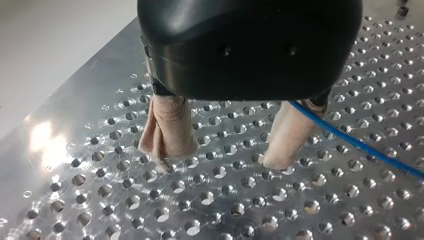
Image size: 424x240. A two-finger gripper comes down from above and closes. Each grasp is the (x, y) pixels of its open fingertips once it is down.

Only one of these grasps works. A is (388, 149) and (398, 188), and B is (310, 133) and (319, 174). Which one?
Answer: B

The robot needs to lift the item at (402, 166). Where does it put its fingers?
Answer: [[316, 130], [324, 173]]

